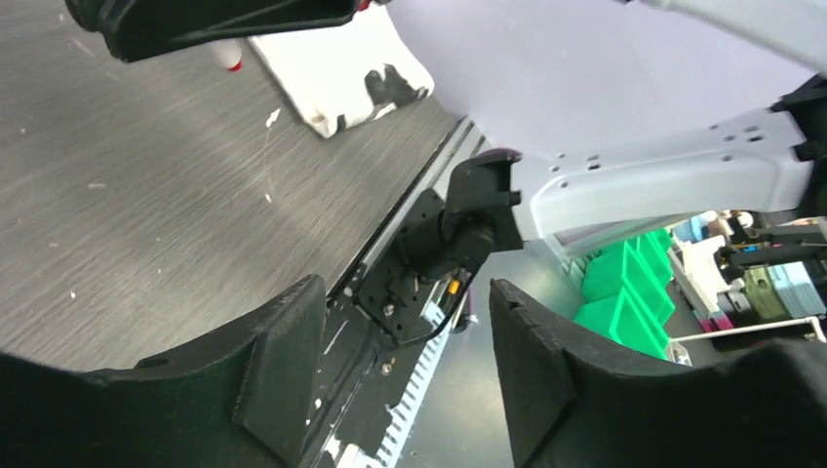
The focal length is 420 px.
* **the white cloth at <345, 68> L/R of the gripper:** left
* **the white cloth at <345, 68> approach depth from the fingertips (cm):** 36
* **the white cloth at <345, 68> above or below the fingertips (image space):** above
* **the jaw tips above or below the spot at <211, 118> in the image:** below
